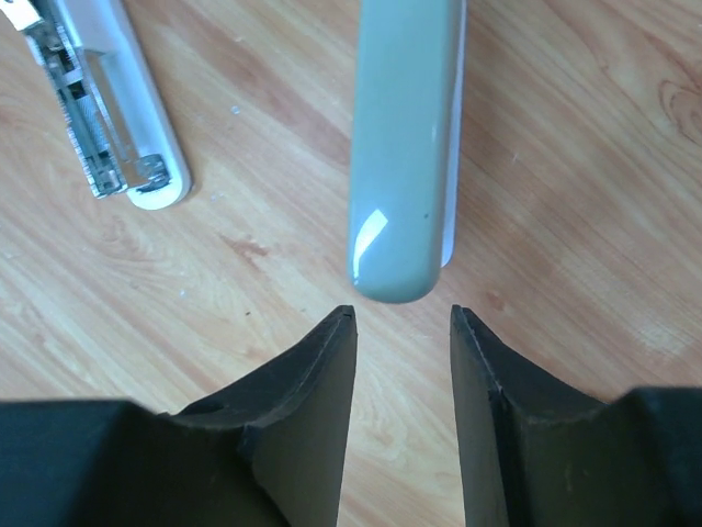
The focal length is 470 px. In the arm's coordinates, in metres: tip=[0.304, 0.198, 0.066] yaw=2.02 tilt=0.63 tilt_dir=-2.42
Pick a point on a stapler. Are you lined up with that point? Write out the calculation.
Stapler: at (79, 33)
Spot straight below the gripper: (413, 271)
Gap right in the image ≈ -0.117 m
Gap up in the image ≈ 0.093 m
Image right, in the arm's axes = (cos(yaw), sin(yaw)) = (cos(2.02), sin(2.02)) = (-0.434, 0.901)
Image up, in the arm's axes = (-sin(yaw), cos(yaw)) = (-0.901, -0.434)
Move = gap right × image right + gap up × image up = -0.117 × (-0.434, 0.901) + 0.093 × (-0.901, -0.434) = (-0.033, -0.146) m
New position = tip + move = (0.304, 0.198) + (-0.033, -0.146) = (0.271, 0.052) m
Distance to move = √((-0.033)² + (-0.146)²) = 0.150 m
Lined up (within 0.02 m)? 0.150 ≥ 0.02, so no
